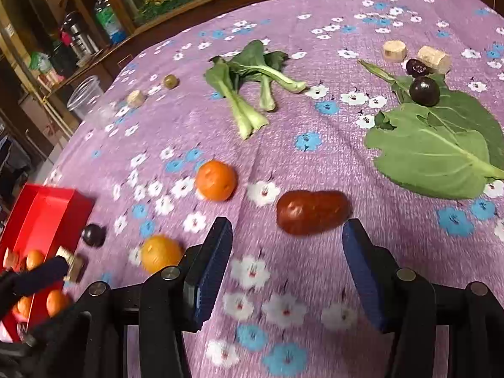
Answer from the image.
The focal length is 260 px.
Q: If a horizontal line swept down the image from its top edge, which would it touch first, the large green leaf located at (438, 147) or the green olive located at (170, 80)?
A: the green olive
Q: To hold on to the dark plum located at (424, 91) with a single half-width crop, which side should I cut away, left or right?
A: left
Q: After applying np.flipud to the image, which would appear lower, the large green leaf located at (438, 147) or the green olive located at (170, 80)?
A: the green olive
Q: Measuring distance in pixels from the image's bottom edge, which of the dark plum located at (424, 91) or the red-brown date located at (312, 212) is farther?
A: the dark plum
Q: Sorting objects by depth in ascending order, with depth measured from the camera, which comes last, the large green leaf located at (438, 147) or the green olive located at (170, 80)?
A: the green olive
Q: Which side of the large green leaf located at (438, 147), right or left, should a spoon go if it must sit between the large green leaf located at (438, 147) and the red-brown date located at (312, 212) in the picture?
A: left
